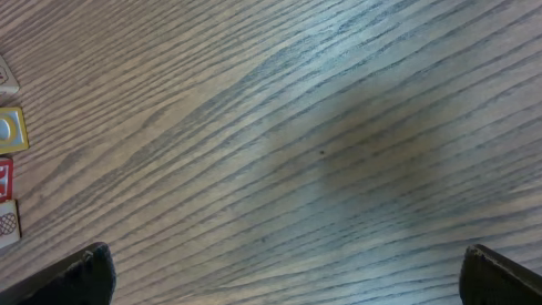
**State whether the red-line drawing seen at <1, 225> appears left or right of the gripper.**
Left

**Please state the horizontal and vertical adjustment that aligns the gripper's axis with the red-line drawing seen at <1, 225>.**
Left by 7.8 inches, then down by 3.6 inches

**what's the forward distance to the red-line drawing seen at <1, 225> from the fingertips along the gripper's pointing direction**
4.9 inches

